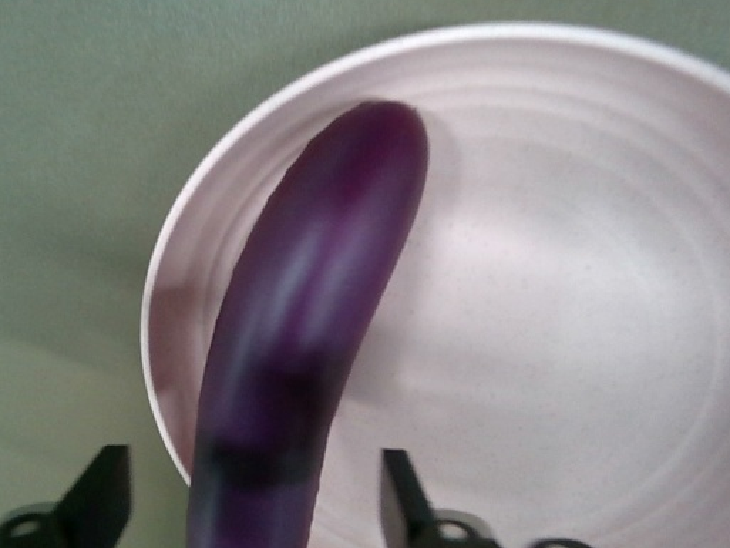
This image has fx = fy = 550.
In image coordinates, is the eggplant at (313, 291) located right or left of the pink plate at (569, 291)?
Left

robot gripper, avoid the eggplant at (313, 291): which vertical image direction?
Down

